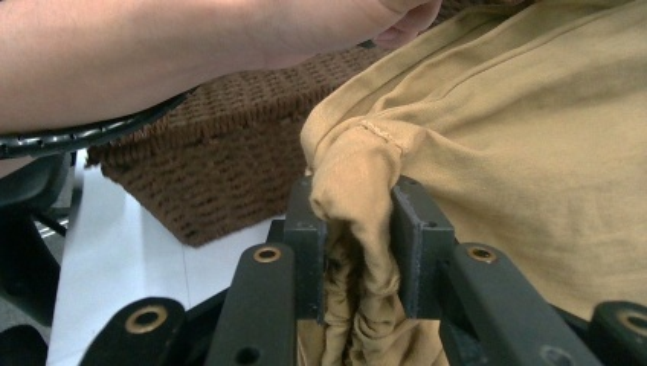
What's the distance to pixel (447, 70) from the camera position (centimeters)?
13.0 cm

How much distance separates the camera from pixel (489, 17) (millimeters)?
137 mm

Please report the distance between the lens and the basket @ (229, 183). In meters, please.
0.244 m

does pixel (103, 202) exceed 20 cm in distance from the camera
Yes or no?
yes

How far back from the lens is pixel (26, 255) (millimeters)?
345 mm

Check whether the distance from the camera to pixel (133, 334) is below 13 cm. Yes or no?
yes

